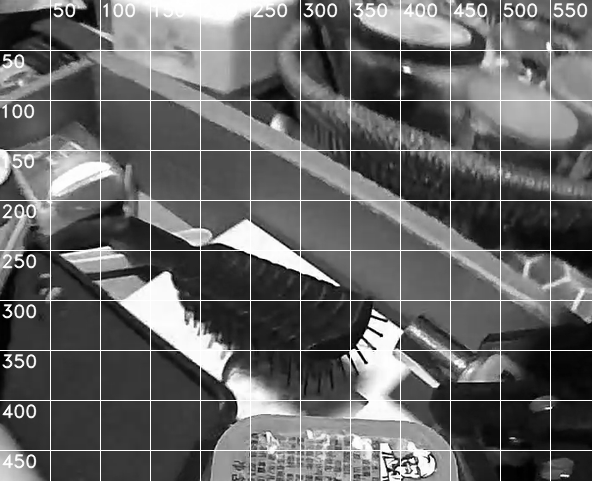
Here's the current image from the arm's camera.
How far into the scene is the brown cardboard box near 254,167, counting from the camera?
About 26 cm.
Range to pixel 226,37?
About 40 cm.
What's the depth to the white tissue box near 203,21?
The white tissue box near 203,21 sits about 40 cm away.
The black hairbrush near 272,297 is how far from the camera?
19 cm from the camera.
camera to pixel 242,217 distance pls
28 cm or so.
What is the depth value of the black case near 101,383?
Close to 19 cm.
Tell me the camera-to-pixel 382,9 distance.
37 cm or so.
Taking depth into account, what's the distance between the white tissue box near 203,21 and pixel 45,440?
Close to 34 cm.
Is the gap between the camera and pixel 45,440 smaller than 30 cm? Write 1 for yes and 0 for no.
1
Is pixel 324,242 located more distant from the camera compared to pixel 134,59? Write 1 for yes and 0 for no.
0
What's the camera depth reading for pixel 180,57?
Pixel 180,57 sits about 44 cm away.
